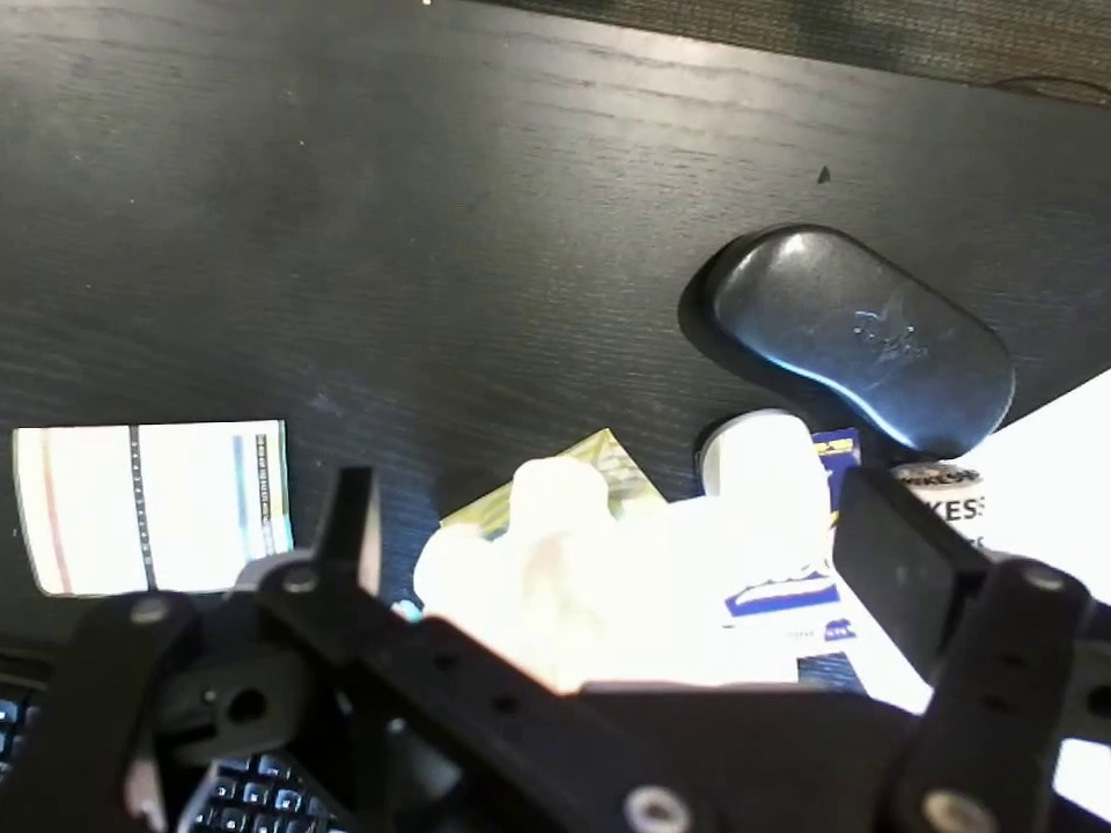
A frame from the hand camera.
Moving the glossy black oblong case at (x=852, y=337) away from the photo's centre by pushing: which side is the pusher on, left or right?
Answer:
left
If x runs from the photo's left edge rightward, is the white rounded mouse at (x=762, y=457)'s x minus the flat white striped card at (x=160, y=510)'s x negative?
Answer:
no
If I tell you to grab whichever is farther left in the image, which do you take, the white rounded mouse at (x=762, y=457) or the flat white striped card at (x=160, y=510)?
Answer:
the flat white striped card
